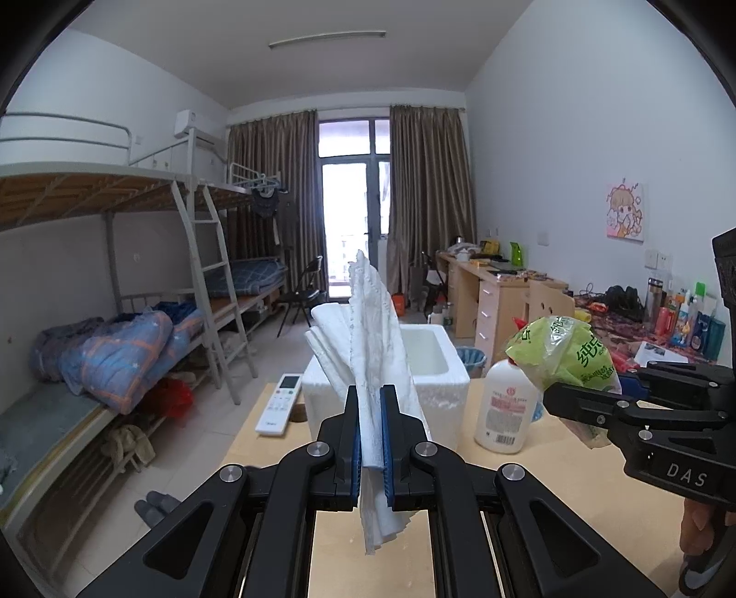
### How far does the surface at (271, 132) lie from the point of view of this shot (cm)? A rough figure will do. Digits only.
308

### which one closer to camera, the surface at (414, 402) or the surface at (540, 195)?
surface at (414, 402)

### Ranking the surface at (526, 390) and the surface at (146, 352) by distance from the camera, which comes out farther?
surface at (146, 352)

### Depth check: which is nearer the camera, the surface at (398, 91) or the surface at (239, 416)?
surface at (239, 416)

### I want to know how far the surface at (414, 402) is from the surface at (239, 416). I need it in cm. A rough figure will do. Digits only.
174

### Estimate the distance that separates the surface at (271, 132) and the surface at (146, 352). I need it in cm. A rough figure will do. Digits only.
345

